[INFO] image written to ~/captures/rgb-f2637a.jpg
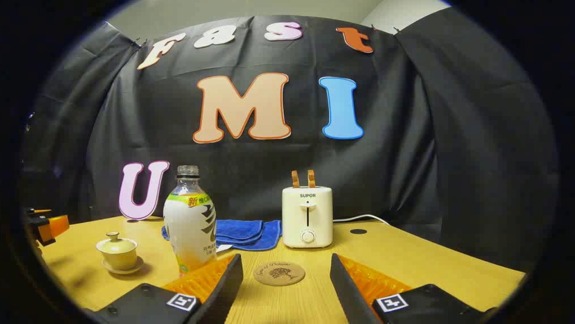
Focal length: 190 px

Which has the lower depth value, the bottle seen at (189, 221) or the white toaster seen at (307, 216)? The bottle is in front.
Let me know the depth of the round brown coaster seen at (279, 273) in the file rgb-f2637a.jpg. That's 26.5 centimetres.
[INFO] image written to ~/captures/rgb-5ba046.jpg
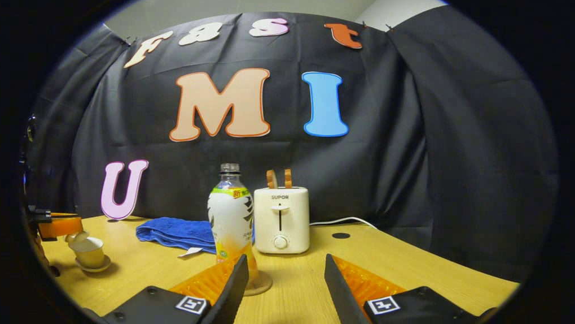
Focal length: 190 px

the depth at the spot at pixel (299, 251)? The camera is 34.7 centimetres from the spot at pixel (299, 251).
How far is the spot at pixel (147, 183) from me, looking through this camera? Somewhere near 57.0 centimetres.
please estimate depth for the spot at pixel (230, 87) 57.4 centimetres or so.
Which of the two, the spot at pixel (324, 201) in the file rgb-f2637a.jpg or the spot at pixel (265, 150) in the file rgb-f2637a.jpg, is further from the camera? Probably the spot at pixel (265, 150) in the file rgb-f2637a.jpg.
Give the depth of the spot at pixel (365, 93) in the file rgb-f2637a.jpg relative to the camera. That's 65.8 centimetres.
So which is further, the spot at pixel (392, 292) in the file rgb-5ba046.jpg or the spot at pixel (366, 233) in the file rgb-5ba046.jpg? My answer is the spot at pixel (366, 233) in the file rgb-5ba046.jpg.
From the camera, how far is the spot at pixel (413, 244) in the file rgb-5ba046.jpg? Depth: 49.3 centimetres.
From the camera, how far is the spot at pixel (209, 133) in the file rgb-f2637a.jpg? About 60.5 centimetres.
